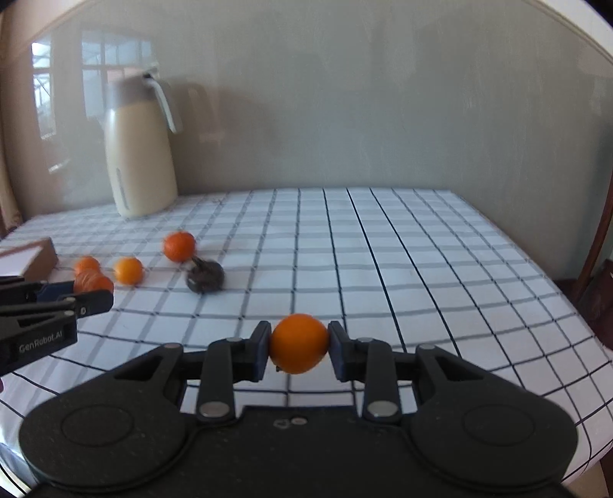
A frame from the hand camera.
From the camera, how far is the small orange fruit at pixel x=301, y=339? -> 13 centimeters
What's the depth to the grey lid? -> 37 centimeters
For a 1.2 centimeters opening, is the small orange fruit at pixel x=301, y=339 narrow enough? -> no
